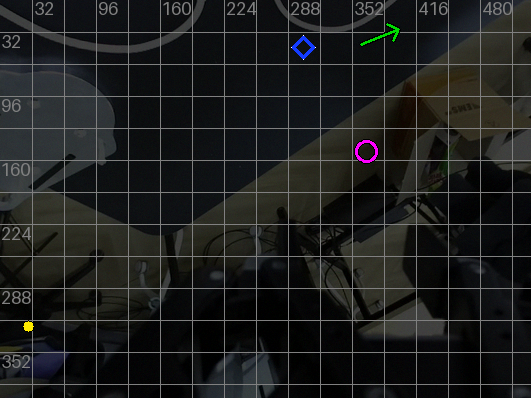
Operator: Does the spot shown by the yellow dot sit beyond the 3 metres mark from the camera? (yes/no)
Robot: No.
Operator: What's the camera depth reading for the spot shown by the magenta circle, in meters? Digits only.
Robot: 1.963
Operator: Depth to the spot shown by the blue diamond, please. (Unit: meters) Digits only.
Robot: 0.611
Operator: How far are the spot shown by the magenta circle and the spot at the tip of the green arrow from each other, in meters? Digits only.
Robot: 1.358
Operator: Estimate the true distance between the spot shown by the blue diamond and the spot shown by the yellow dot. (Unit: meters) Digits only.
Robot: 1.670
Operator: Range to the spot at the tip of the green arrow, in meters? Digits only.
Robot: 0.635
